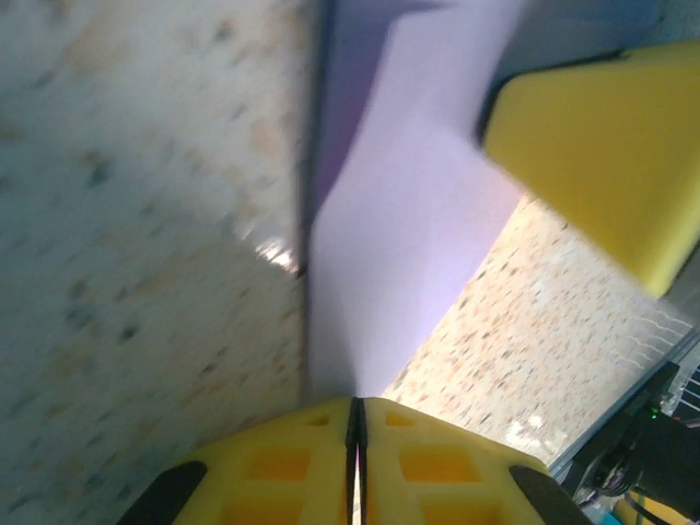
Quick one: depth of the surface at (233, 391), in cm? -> roughly 7.0cm
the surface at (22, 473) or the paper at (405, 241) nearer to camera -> the surface at (22, 473)
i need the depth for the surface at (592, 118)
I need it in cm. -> roughly 6.6cm
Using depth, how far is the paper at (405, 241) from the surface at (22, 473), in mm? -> roughly 68mm
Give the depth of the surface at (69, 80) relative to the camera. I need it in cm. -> roughly 4.0cm
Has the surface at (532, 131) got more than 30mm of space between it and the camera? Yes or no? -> yes
